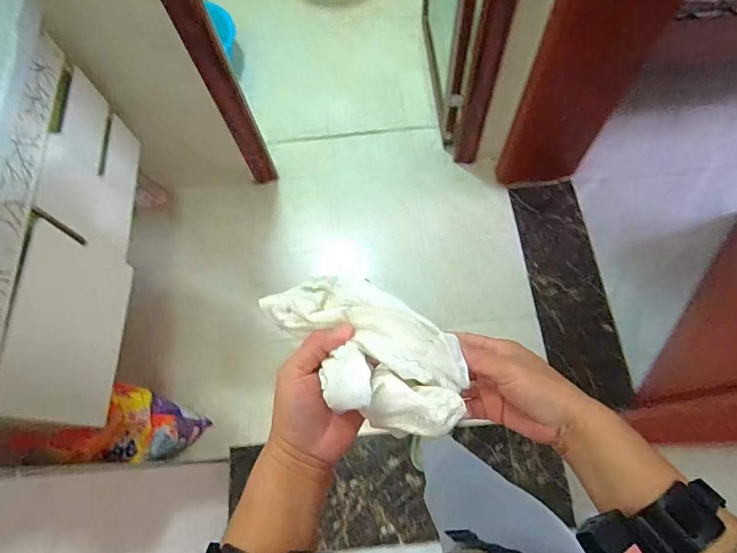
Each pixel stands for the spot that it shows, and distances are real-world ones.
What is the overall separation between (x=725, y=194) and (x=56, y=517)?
6.818ft

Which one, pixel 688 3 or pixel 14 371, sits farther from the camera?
pixel 688 3

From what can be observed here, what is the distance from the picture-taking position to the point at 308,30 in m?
2.12

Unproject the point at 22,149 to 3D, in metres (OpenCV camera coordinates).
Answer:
(-0.651, -0.240, 0.844)

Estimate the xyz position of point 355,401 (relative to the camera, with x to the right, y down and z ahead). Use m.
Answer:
(-0.008, 0.084, 0.295)

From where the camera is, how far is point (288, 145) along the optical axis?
164.3 centimetres

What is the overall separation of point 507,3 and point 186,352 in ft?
4.66

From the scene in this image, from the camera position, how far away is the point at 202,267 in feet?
5.23

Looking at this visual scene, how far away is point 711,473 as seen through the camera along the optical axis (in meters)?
0.59

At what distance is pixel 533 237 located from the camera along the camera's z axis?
1.52 meters

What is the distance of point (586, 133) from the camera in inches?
55.80

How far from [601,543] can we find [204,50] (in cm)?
126.6

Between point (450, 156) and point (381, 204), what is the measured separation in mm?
342

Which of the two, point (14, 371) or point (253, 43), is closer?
point (14, 371)

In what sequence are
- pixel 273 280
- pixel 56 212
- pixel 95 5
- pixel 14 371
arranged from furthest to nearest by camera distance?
pixel 273 280 → pixel 95 5 → pixel 56 212 → pixel 14 371

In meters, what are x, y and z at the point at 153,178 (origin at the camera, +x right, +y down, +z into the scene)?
(-0.754, -0.344, 1.563)

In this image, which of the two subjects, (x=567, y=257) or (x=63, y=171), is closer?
(x=63, y=171)

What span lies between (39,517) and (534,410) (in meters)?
0.69

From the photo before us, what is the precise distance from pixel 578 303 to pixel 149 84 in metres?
1.54

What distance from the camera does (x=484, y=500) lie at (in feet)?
2.24

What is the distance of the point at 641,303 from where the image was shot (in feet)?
5.66

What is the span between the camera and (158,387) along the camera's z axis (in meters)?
1.45

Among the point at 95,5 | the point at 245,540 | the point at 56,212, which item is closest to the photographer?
the point at 245,540
